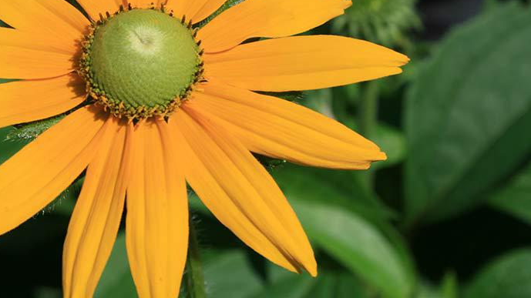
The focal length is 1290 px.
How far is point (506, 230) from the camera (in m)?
0.362
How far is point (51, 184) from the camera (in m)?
0.249
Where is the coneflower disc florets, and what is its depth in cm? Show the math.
Pixel: (140, 63)
Edges: (78, 66), (200, 60)
Apparent size = √((200 - 78)² + (66 - 60)²) = 122 px
Real size ≈ 2.4 cm
Depth = focal length × real size / apparent size = 1290 × 2.4 / 122 = 25.4 cm
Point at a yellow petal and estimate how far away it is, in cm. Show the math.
Pixel: (303, 63)
Edges: (206, 68), (408, 58)
Apparent size = √((408 - 206)² + (68 - 58)²) = 202 px
Real size ≈ 3.9 cm
Depth = focal length × real size / apparent size = 1290 × 3.9 / 202 = 24.9 cm
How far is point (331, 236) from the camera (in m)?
0.318
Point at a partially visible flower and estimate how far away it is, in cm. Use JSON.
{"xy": [374, 2], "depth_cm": 33.9}
